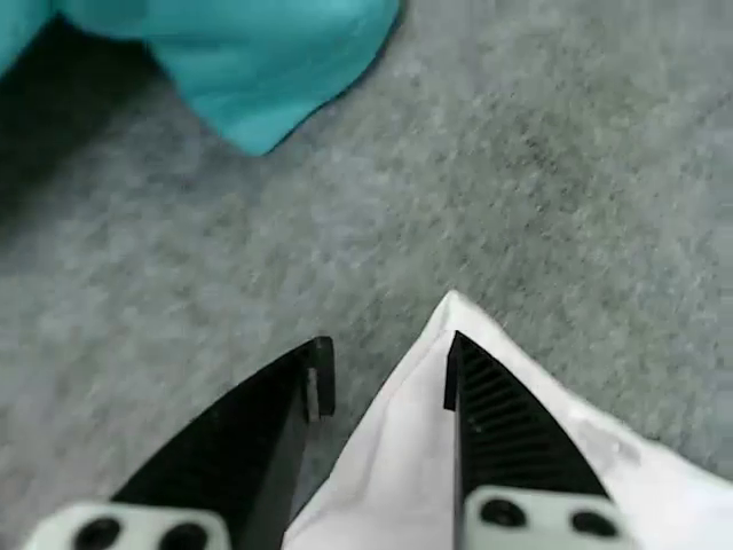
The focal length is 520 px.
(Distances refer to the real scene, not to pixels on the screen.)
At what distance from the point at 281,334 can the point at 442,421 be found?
0.157 ft

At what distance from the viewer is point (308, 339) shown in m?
0.129

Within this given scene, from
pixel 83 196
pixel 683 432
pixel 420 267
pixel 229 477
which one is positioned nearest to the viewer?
pixel 229 477

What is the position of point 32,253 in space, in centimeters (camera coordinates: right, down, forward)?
(-6.9, -0.3, 11.2)

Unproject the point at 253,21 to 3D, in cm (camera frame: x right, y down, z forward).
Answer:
(-1.7, -4.2, 8.9)

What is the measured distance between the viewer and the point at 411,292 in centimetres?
13.5

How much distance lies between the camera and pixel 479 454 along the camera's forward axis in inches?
3.51

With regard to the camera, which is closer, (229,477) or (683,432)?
(229,477)

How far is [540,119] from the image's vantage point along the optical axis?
140mm

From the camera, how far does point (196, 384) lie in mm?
123

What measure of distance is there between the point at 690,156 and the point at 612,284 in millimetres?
46

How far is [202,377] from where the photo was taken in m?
0.123

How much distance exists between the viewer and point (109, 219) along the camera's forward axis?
4.54 inches

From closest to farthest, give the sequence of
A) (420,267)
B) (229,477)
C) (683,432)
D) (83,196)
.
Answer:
(229,477), (83,196), (420,267), (683,432)

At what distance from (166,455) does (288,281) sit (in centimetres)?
4.9

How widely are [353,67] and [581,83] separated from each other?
0.068 metres

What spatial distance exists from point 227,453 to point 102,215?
6.0cm

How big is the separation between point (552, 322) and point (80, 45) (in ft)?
0.442

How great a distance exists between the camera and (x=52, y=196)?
11.2 cm

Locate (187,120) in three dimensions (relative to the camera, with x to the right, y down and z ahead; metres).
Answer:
(-0.037, -0.033, 0.118)

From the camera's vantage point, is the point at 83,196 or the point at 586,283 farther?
the point at 586,283

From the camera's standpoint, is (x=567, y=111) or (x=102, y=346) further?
(x=567, y=111)

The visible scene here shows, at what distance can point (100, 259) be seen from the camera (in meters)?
0.115
